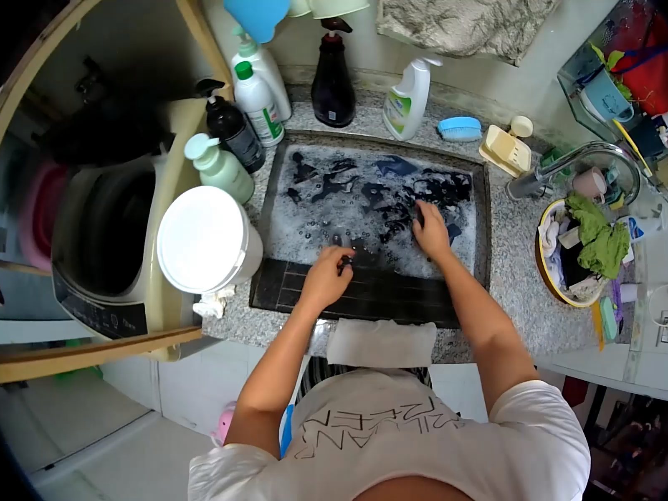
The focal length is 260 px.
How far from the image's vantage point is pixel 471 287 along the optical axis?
38.1cm

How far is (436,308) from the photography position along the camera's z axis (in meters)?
0.597

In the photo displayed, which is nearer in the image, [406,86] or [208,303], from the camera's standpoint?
[406,86]

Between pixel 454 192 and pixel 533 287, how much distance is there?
31.9 cm

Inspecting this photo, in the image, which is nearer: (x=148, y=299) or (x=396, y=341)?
(x=148, y=299)

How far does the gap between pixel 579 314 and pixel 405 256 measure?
0.565 metres

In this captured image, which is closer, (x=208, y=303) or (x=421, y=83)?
(x=421, y=83)

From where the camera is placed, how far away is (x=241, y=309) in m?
0.481

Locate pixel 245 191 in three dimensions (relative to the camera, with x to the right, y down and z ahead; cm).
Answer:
(-17.7, -11.8, 48.2)

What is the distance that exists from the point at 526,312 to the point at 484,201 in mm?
289

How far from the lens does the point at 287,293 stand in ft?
1.777

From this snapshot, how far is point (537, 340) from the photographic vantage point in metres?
0.456

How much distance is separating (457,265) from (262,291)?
396 mm

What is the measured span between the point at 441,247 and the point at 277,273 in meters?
0.350

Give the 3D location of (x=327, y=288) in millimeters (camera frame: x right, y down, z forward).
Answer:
(-11, 61, 409)

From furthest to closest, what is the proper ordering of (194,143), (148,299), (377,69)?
(377,69) > (148,299) > (194,143)

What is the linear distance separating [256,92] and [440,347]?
1.926ft

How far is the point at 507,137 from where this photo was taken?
483 mm

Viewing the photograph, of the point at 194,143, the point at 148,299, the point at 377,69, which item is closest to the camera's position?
the point at 194,143

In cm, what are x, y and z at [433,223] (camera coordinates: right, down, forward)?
(20.3, -5.7, 49.6)

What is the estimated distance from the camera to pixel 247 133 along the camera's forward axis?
0.423 meters

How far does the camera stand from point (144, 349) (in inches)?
12.03

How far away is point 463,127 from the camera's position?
47.8 cm
